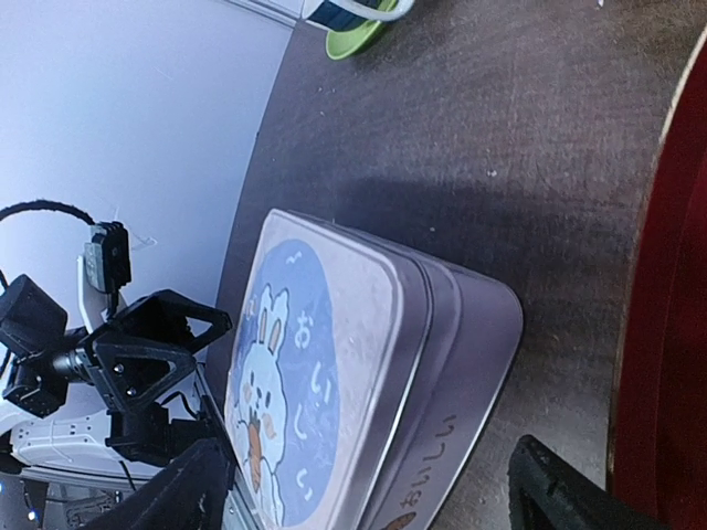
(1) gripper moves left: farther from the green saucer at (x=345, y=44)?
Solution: no
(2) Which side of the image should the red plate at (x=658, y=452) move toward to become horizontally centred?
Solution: left
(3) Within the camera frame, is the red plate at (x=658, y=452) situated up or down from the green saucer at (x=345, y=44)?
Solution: down
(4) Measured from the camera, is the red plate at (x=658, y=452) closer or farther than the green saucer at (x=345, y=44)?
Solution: closer
